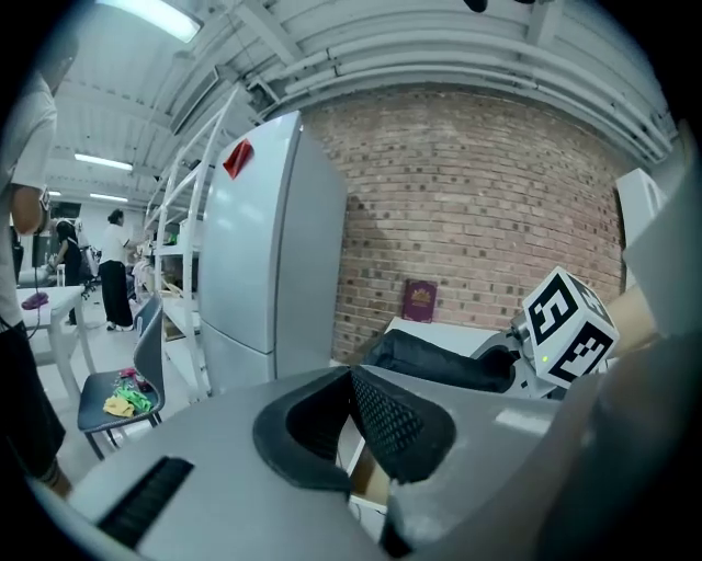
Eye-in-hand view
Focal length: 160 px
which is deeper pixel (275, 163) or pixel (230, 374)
pixel (230, 374)
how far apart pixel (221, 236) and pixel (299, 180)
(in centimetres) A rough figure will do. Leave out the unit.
38
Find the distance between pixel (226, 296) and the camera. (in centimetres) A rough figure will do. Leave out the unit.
54
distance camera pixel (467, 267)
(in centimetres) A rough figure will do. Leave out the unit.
79
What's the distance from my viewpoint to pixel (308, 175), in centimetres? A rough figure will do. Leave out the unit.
57
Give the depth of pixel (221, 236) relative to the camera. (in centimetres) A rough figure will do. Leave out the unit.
55
